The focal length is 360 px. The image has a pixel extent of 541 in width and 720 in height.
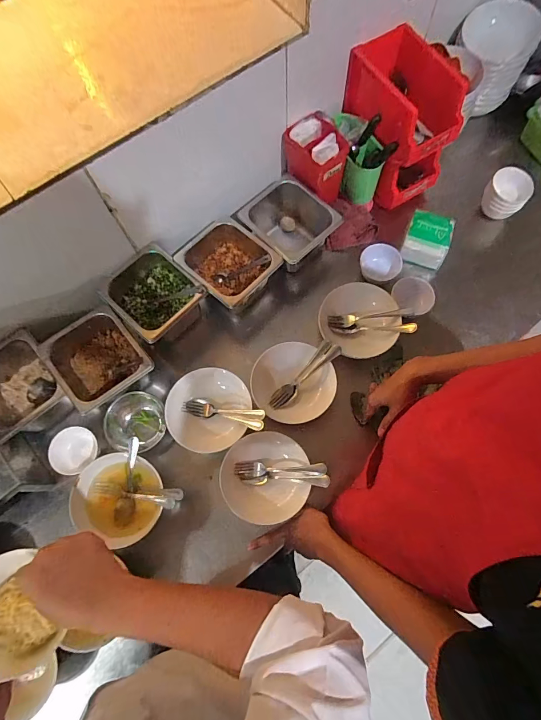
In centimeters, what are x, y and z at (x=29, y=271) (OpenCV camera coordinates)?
(-42.4, -15.0, 67.9)

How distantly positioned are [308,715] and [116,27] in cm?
101.3

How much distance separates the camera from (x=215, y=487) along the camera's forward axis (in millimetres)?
715

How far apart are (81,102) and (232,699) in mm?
906

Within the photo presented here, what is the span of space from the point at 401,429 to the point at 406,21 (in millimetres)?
883

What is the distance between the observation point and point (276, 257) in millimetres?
774

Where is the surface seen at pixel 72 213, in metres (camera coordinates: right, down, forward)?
(-0.331, -0.242, 0.655)

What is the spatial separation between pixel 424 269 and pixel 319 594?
1263 mm

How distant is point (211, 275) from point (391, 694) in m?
1.661

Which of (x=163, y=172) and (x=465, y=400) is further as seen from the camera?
(x=163, y=172)

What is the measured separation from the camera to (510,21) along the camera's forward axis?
3.020 ft

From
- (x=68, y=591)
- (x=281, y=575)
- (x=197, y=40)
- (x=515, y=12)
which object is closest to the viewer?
(x=68, y=591)

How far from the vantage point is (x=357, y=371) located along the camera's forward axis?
78.1 centimetres

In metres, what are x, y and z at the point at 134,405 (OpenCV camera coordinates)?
(-0.277, 0.098, 0.744)

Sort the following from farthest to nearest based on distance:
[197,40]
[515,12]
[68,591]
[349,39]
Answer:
[515,12], [349,39], [197,40], [68,591]

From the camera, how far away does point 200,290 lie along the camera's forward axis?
74.6cm

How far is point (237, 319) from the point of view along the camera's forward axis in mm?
857

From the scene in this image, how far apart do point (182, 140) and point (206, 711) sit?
0.867m

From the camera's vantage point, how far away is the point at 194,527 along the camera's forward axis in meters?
0.694

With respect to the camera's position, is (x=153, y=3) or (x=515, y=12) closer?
(x=153, y=3)

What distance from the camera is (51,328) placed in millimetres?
782

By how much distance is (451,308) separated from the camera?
816 mm

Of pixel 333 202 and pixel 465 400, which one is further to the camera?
pixel 333 202
